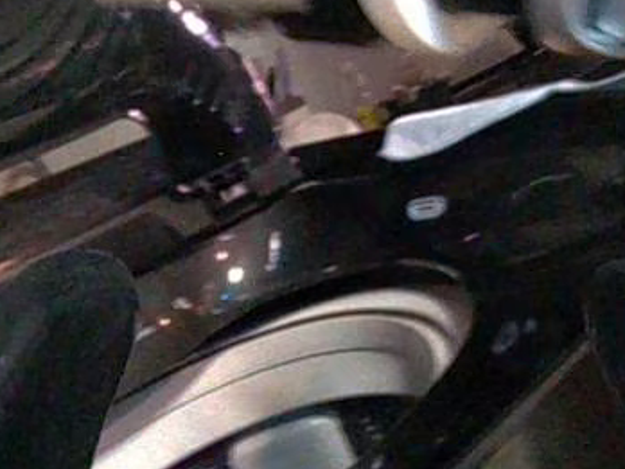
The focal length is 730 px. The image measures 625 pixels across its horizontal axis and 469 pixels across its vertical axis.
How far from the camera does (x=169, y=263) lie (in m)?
0.62

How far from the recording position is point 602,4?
0.13m

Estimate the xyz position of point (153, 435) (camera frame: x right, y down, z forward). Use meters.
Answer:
(-0.137, 0.172, 0.630)

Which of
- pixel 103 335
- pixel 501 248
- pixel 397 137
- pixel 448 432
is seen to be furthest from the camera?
pixel 397 137

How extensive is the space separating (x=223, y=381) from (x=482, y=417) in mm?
416

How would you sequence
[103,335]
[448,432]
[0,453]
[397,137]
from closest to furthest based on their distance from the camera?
1. [0,453]
2. [103,335]
3. [448,432]
4. [397,137]

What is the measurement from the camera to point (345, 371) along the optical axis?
0.59m

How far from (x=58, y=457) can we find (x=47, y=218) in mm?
524

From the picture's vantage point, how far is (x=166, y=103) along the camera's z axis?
608mm

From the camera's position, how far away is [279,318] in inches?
24.61

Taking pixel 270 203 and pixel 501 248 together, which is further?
pixel 270 203

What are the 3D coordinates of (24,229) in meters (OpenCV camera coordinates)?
(-0.221, -0.004, 0.558)

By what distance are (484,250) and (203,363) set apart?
0.971 feet

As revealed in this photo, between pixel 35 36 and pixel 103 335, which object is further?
pixel 35 36

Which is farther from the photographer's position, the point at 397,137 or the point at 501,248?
the point at 397,137

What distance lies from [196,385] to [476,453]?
42.4 centimetres

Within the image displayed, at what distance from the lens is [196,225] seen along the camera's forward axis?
0.63m

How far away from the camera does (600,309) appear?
0.10m

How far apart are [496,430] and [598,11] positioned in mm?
165

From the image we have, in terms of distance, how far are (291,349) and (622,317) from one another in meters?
0.54

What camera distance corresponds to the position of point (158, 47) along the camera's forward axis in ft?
1.93

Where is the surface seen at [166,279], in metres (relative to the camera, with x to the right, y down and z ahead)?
(-0.124, 0.038, 0.617)

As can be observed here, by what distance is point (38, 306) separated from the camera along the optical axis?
76mm
